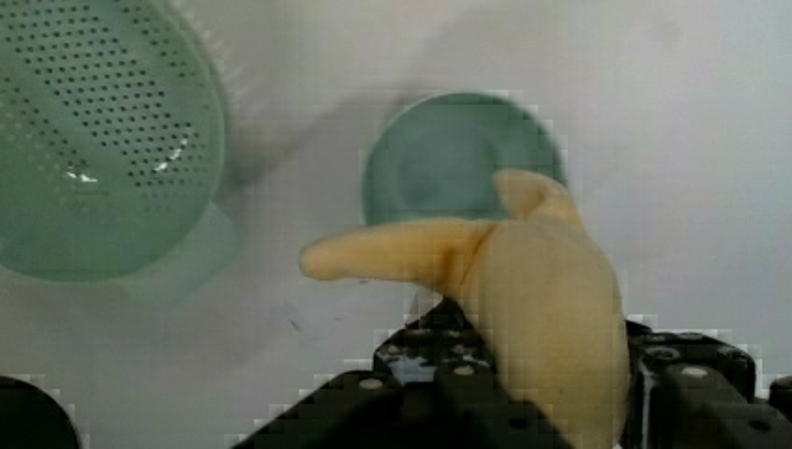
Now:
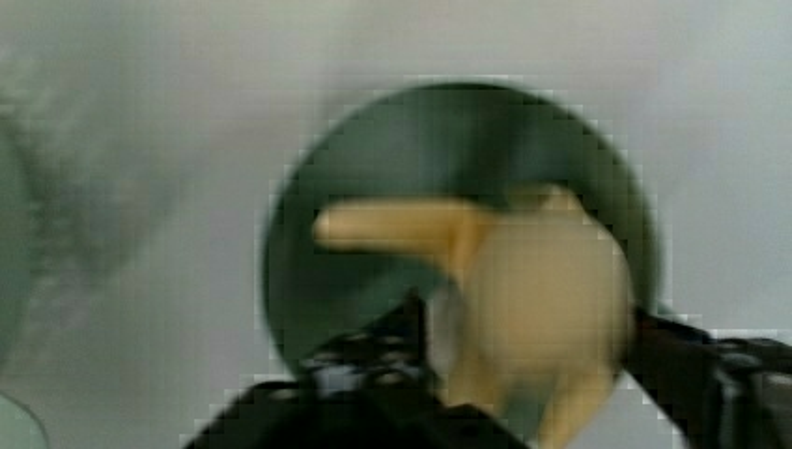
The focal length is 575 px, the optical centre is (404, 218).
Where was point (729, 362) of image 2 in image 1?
on the gripper
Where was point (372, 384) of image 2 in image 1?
on the gripper
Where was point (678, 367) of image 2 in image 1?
on the gripper
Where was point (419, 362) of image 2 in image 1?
on the gripper
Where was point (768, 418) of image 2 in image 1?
on the gripper
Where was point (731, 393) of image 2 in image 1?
on the gripper
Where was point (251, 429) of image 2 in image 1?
on the gripper
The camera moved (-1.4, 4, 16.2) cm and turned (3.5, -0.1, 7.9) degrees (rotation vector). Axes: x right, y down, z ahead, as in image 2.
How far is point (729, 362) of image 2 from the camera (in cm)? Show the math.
In image 1: it moves with the camera, so can't triangulate
Estimated depth: about 12.7 cm
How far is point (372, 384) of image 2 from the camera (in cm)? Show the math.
In image 1: it moves with the camera, so can't triangulate
Estimated depth: about 10.6 cm
